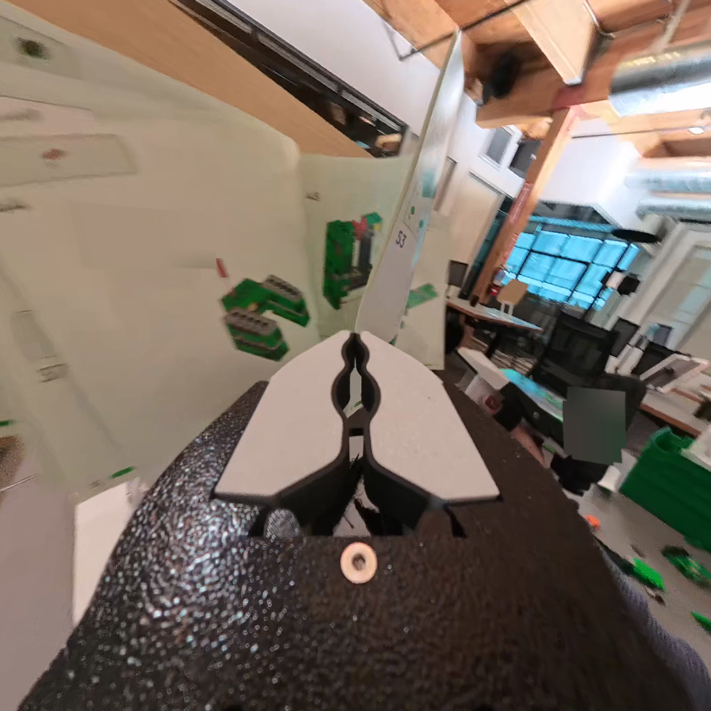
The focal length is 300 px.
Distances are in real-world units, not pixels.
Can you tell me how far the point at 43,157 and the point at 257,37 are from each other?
4.011 metres

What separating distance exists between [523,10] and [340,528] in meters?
3.951

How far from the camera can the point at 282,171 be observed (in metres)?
0.208

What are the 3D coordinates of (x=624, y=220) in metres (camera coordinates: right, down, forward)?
(4.124, -2.075, 4.573)

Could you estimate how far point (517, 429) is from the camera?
29.9 cm

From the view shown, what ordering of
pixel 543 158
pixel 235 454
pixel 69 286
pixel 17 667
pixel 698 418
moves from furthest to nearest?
1. pixel 543 158
2. pixel 698 418
3. pixel 17 667
4. pixel 69 286
5. pixel 235 454

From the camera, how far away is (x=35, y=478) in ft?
0.927

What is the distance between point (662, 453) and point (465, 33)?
15.840 feet

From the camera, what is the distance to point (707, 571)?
44.9cm

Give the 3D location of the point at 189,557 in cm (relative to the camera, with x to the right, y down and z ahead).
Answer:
(-3.0, 3.6, 5.3)

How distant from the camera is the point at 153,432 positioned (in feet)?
0.501

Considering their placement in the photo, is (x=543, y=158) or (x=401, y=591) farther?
(x=543, y=158)

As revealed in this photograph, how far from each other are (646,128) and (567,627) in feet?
18.350

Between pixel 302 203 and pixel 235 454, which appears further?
pixel 302 203

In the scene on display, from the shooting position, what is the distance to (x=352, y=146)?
0.923 feet

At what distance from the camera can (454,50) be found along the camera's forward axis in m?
0.129

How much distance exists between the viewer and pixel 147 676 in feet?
0.126

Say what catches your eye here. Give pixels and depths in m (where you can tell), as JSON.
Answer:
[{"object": "open instruction booklet", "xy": [154, 269]}, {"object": "green crate", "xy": [669, 484], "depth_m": 0.556}]
